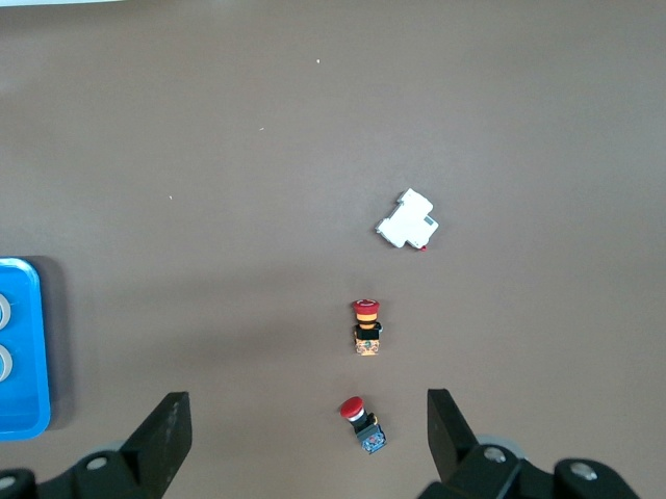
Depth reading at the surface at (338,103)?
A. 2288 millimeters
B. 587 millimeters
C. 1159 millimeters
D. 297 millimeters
B
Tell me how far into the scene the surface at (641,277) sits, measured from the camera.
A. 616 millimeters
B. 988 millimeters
A
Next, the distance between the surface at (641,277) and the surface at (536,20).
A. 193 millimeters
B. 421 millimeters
B
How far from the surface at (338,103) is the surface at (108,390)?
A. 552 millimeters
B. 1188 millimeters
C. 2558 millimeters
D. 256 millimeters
A
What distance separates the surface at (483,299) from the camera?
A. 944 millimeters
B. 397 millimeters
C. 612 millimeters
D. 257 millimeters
C
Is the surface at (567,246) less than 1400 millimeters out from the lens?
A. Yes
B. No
A
